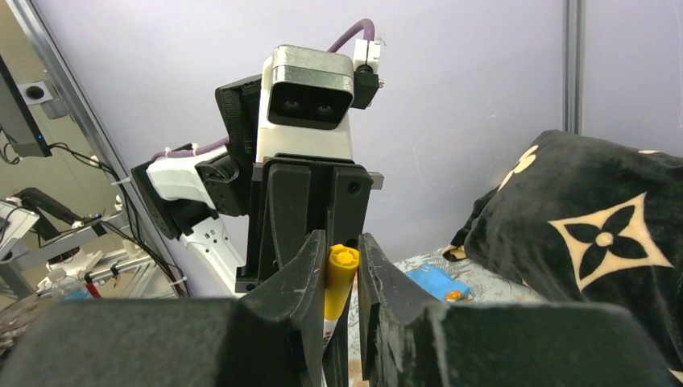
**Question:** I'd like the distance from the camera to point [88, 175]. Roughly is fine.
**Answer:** 1289 millimeters

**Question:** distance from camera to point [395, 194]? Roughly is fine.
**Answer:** 848 millimeters

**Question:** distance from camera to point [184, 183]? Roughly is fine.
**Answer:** 424 millimeters

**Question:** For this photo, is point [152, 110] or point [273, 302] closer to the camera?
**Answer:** point [273, 302]

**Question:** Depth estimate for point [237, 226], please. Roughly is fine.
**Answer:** 812 millimeters

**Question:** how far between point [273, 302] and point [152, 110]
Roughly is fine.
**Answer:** 741 millimeters

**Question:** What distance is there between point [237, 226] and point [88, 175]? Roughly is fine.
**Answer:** 865 millimeters

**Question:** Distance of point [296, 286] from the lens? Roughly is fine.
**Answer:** 87 millimeters

